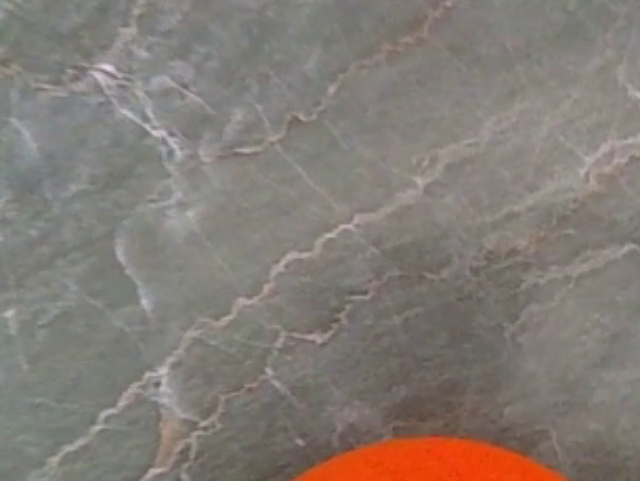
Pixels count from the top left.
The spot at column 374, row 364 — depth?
The spot at column 374, row 364 sits about 4.5 in away.
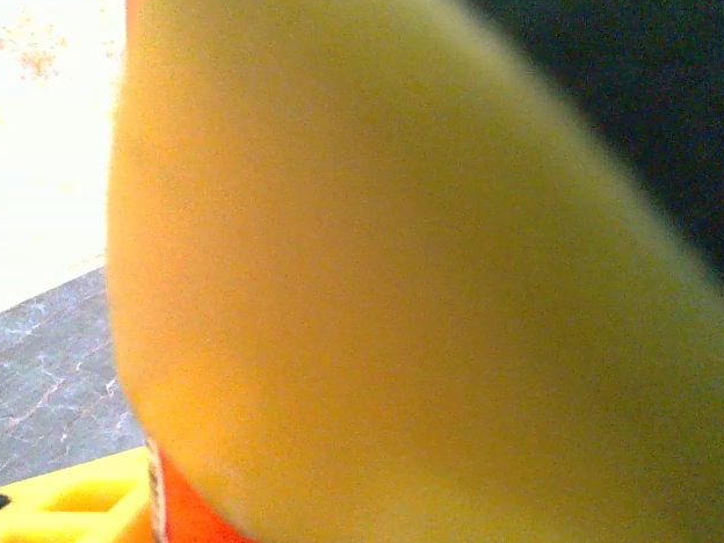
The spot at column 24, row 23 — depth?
The spot at column 24, row 23 sits about 15.5 in away.
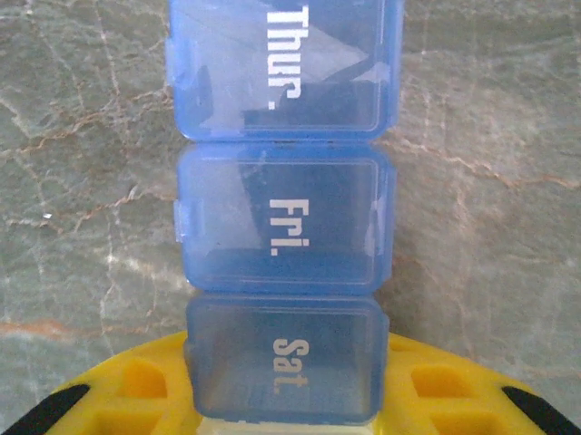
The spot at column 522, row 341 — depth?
The spot at column 522, row 341 sits about 3.7 in away.
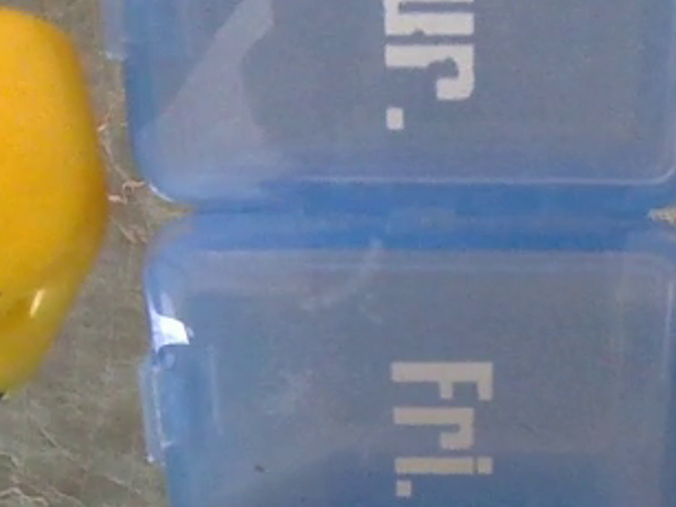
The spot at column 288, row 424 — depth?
The spot at column 288, row 424 sits about 2.5 in away.
